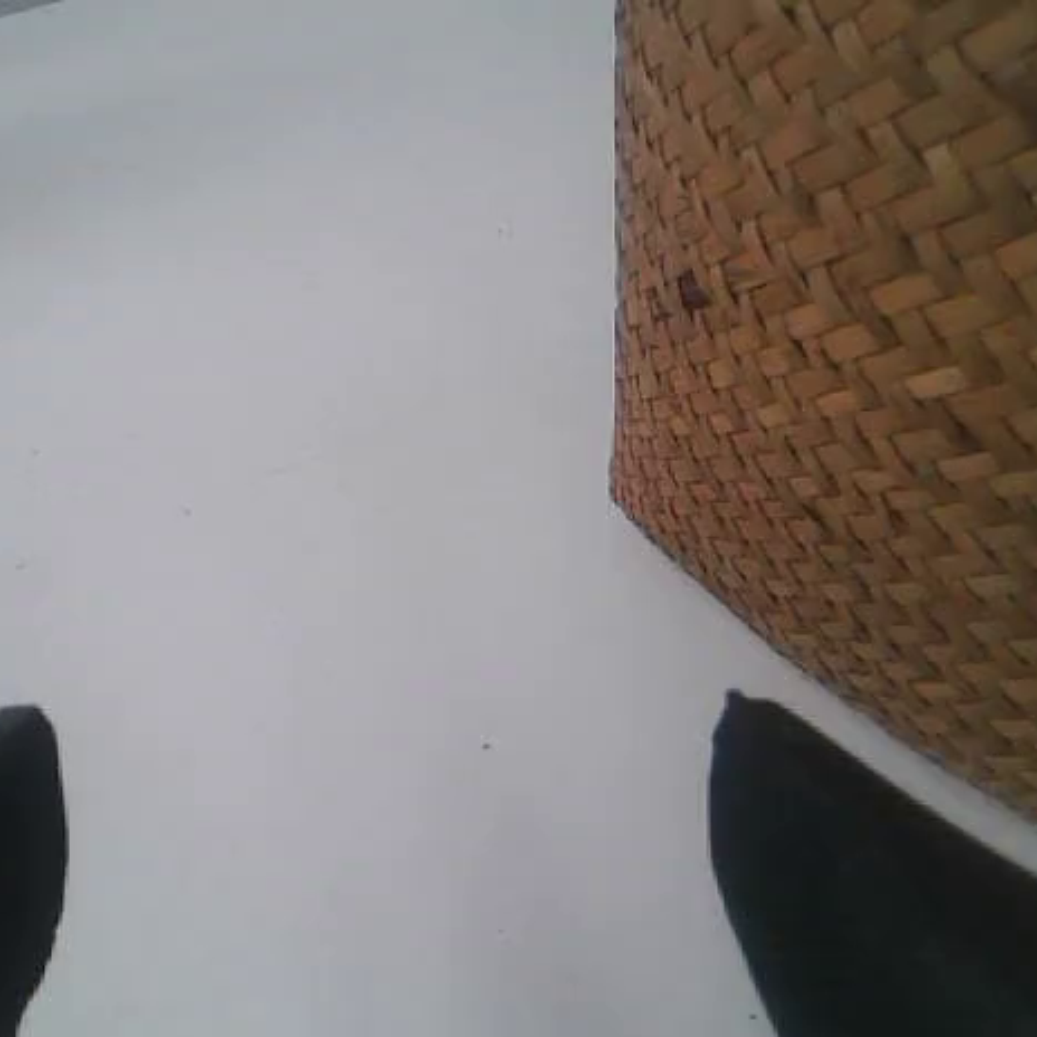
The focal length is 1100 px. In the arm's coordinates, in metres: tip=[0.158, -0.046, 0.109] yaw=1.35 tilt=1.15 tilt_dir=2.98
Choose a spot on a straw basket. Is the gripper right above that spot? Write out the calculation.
Straw basket: pixel (852, 177)
Spot straight below the gripper: below the image
Gap right in the image ≈ 0.070 m
Gap up in the image ≈ 0.079 m
Image right, in the arm's axes = (cos(yaw), sin(yaw)) = (cos(1.35), sin(1.35)) = (0.219, 0.976)
Image up, in the arm's axes = (-sin(yaw), cos(yaw)) = (-0.976, 0.219)
Move = gap right × image right + gap up × image up = 0.070 × (0.219, 0.976) + 0.079 × (-0.976, 0.219) = (-0.062, 0.086) m
New position = tip + move = (0.158, -0.046) + (-0.062, 0.086) = (0.096, 0.040) m
Length of the move = √((-0.062)² + 0.086²) = 0.106 m
Lined up (within 0.02 m)? 0.106 ≥ 0.02, so no
